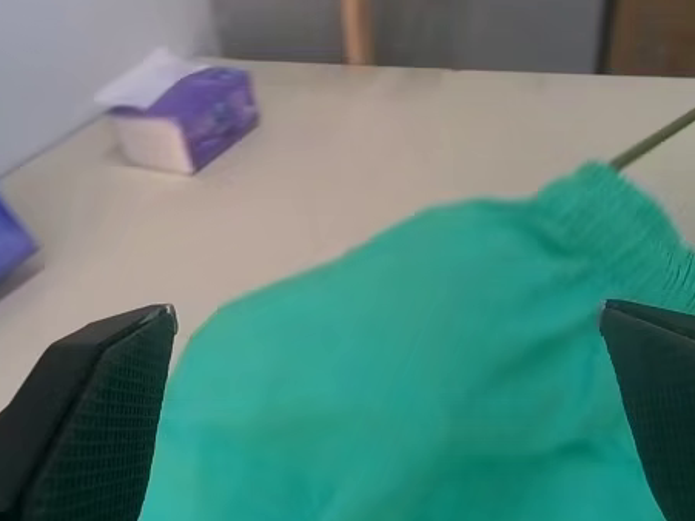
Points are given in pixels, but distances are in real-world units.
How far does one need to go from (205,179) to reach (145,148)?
0.265ft

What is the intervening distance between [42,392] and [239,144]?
1.886ft

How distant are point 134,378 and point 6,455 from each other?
0.024 meters

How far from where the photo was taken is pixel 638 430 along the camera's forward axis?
92mm

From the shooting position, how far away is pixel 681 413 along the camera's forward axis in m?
0.081

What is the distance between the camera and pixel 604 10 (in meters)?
0.744

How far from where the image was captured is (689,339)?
0.264 feet

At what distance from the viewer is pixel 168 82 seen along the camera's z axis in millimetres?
600

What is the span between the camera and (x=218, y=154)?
0.607 metres

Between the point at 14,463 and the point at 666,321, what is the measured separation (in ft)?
0.281

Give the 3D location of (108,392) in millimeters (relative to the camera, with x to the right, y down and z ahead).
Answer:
(-30, 16, 75)

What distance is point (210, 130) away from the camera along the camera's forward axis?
598 mm

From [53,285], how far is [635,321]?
444 mm

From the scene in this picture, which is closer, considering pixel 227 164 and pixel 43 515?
pixel 43 515

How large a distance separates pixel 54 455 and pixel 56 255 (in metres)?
0.473

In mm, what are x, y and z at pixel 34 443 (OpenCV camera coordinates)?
(-33, 19, 62)

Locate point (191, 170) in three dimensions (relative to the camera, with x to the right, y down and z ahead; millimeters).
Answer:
(-149, -86, 580)

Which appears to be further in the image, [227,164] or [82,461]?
[227,164]

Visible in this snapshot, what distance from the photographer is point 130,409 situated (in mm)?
81

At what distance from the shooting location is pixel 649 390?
3.51 inches
